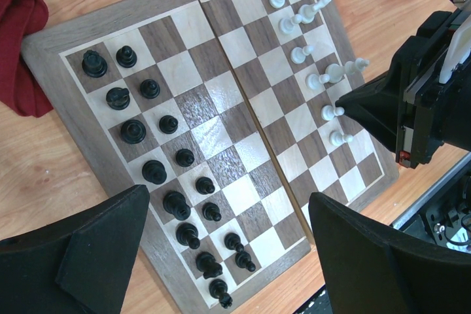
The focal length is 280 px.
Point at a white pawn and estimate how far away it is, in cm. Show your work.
Pixel: (299, 52)
Opposite edges: (290, 56), (311, 53)
Size in the image = sqrt((311 - 290)**2 + (56 - 53)**2) = 21 px
Actual size ~ 2.1 cm
Distance from the camera = focal length * actual size / size in the image = 280 * 2.1 / 21 = 28.0 cm
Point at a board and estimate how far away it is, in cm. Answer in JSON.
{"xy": [172, 40], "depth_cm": 23.6}
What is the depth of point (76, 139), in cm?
21.6
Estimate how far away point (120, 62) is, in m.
0.218
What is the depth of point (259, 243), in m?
0.278
